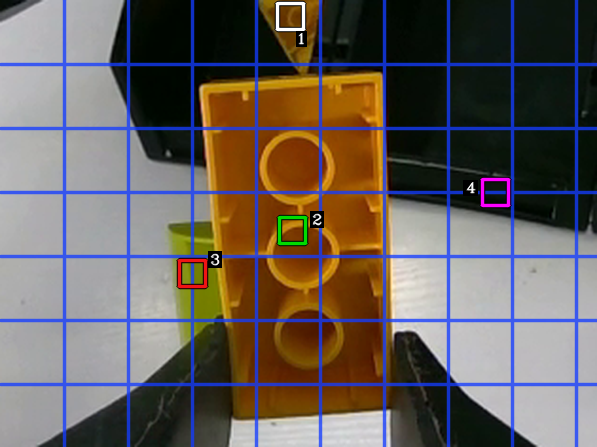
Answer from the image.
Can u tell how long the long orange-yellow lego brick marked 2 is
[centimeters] 6.3
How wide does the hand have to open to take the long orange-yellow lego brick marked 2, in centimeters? 3.2
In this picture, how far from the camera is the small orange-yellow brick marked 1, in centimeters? 40.2
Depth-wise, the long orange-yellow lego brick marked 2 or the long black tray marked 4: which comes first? long orange-yellow lego brick
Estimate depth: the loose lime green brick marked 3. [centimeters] 16.0
